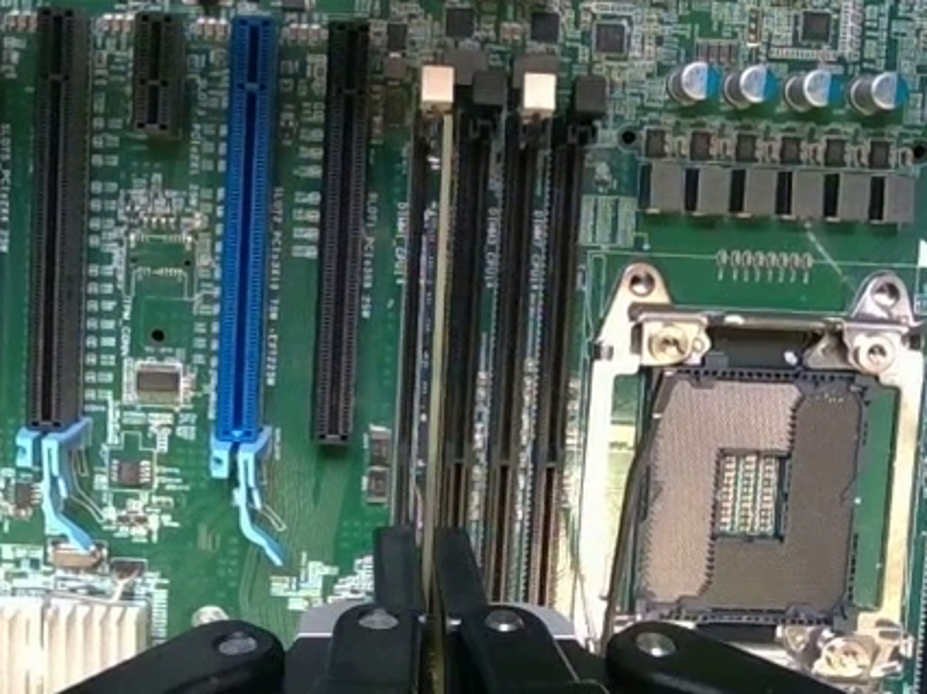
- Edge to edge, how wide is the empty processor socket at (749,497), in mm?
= 47
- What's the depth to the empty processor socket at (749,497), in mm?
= 194
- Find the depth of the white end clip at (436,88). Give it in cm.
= 17.1
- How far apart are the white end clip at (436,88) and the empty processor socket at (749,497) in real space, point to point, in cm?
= 11.8
